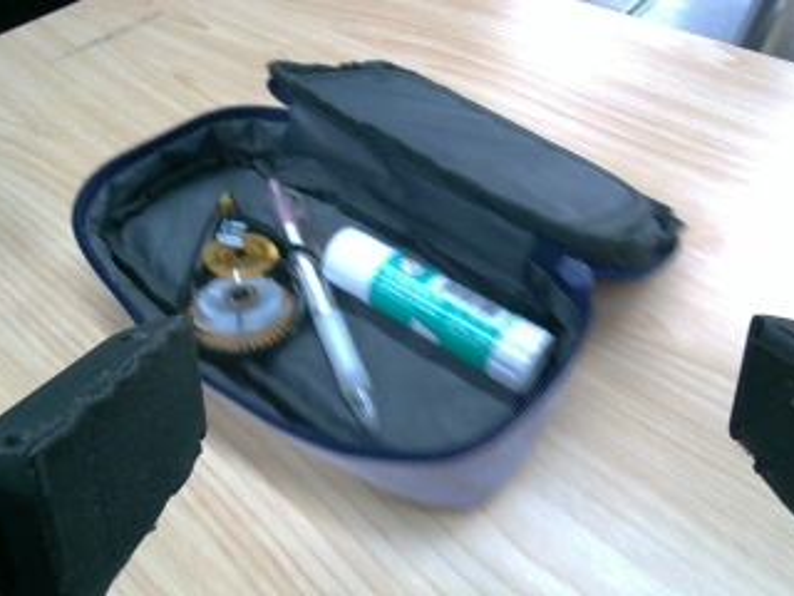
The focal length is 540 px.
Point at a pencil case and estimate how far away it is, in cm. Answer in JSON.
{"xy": [405, 165], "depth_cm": 23.6}
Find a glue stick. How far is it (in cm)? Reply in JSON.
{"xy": [497, 341], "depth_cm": 19.7}
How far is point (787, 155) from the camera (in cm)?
29.5
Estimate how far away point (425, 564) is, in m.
0.179
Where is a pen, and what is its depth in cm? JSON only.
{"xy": [353, 378], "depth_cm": 20.9}
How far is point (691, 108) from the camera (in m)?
0.323
